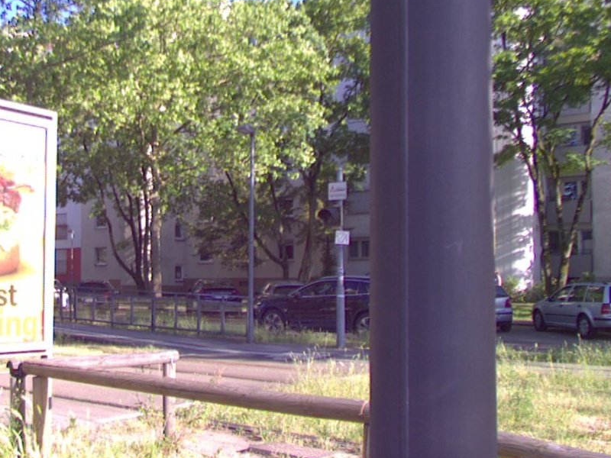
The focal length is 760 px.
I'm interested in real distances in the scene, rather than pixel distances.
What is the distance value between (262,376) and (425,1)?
966cm

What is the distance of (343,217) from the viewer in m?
48.3

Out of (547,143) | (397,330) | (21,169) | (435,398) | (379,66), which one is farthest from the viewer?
(547,143)

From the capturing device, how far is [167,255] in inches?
2028

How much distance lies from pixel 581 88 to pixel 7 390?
27.4m

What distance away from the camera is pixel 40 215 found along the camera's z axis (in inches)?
233

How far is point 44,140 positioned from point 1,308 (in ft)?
4.55

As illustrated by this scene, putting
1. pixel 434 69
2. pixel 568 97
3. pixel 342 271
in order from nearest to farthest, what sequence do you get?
pixel 434 69, pixel 568 97, pixel 342 271

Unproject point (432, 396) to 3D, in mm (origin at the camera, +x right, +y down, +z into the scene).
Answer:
(1392, 1858, 9026)

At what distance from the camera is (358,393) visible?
29.0 ft

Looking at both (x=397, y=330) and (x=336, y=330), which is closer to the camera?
(x=397, y=330)

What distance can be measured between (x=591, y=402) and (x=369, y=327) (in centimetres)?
999

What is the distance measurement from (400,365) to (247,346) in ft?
13.5

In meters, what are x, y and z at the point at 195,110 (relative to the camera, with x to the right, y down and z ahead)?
(-4.18, -4.40, 28.90)

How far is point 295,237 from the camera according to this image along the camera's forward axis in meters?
49.5

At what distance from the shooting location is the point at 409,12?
2.10m

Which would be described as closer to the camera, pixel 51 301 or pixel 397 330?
pixel 51 301

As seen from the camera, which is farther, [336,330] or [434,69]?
[336,330]

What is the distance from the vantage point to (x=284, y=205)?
1878 inches

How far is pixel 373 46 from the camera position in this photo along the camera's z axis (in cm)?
214

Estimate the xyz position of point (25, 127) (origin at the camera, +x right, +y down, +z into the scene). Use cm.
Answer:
(-222, -80, 584)

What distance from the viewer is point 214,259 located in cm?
4619

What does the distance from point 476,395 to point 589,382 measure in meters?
2.29
